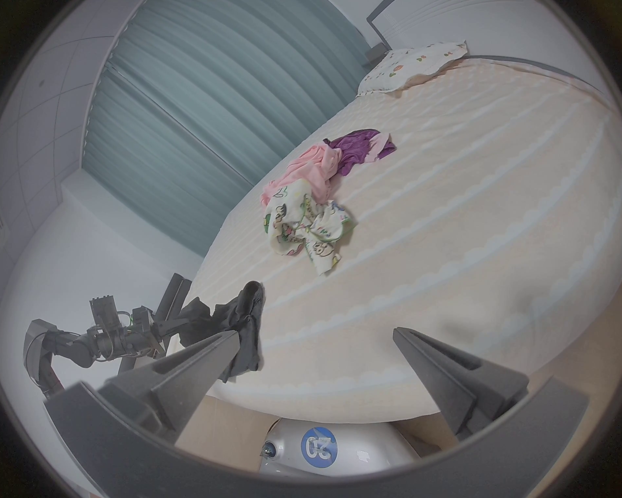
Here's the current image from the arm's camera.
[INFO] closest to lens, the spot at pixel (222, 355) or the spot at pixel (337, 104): spot at pixel (222, 355)
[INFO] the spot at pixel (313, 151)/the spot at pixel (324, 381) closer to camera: spot at pixel (324, 381)
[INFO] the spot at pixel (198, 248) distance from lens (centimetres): 234.0
